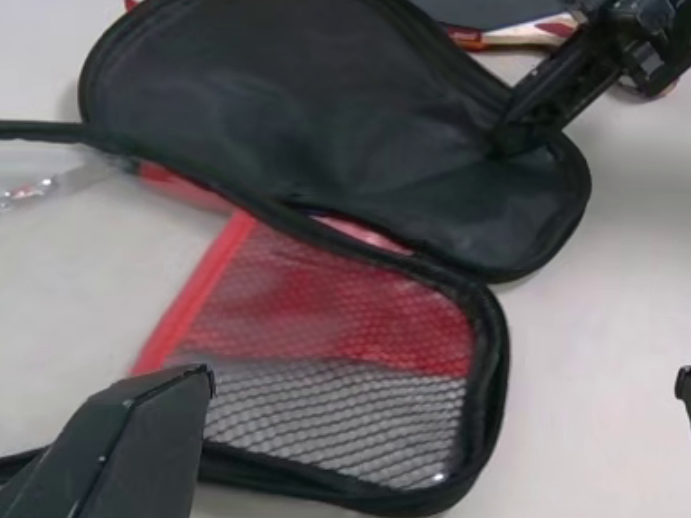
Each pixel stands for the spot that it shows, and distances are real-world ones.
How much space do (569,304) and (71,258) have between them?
7.96 inches

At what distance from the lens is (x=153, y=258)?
29.5 centimetres

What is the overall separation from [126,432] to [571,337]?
0.736 ft

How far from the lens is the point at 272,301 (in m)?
0.271

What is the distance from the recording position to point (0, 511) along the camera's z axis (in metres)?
0.063

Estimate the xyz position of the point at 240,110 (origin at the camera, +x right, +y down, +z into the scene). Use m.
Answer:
(-0.052, -0.074, 0.370)

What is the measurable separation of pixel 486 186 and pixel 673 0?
0.111 m

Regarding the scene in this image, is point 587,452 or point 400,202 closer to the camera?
point 587,452

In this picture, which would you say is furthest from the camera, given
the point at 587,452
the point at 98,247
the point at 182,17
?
the point at 182,17

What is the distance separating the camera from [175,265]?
11.51 inches

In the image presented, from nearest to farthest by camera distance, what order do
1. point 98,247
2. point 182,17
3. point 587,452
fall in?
1. point 587,452
2. point 98,247
3. point 182,17

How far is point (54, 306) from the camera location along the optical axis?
272 millimetres

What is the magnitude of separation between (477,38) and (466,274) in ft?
0.793

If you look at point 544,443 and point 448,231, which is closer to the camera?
point 544,443

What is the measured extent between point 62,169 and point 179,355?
13.7 centimetres

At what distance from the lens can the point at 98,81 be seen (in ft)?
1.230

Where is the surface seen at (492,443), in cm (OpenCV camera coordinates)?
(4.7, 6.0, 22.2)

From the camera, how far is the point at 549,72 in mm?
335

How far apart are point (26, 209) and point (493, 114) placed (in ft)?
0.771

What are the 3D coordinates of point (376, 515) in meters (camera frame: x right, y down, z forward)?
(0.009, 0.077, 0.205)

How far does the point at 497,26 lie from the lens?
0.489m

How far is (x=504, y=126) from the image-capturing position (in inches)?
13.94

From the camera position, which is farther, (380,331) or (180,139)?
(180,139)
